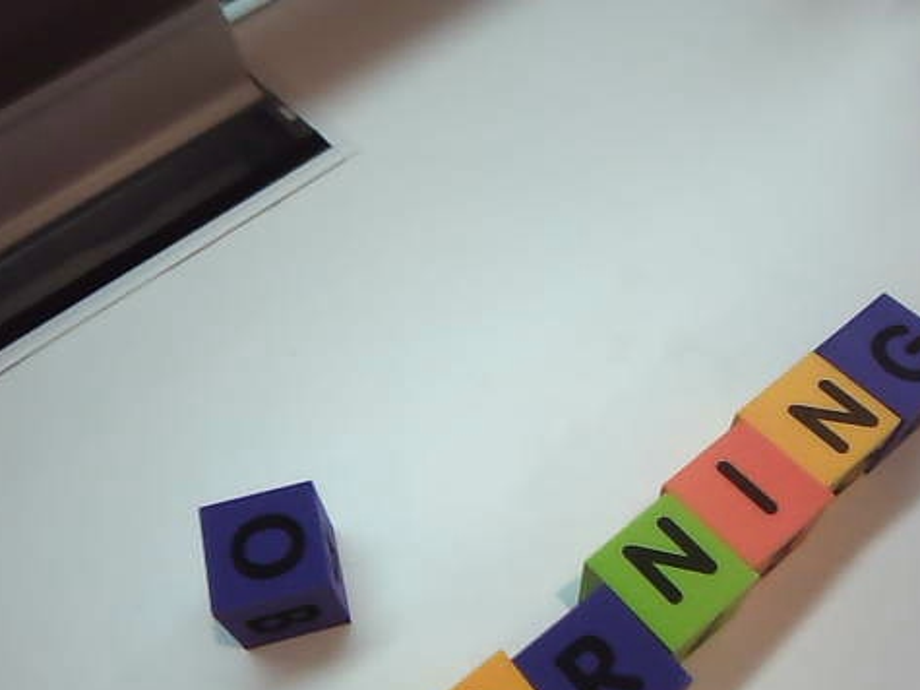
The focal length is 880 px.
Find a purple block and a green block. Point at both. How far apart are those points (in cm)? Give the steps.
Purple block: at (272, 561), depth ≈ 36.5 cm
Green block: at (669, 566), depth ≈ 32.9 cm
Offset across the image ≈ 15.7 cm
Depth offset = 36.5 - 32.9 = 3.6 cm
Distance = √(offset across the image² + depth offset²) = √(15.7² + 3.6²) = 16.1 cm
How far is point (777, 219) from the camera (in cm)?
48.9
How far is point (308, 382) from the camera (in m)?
0.462
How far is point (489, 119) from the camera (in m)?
0.535
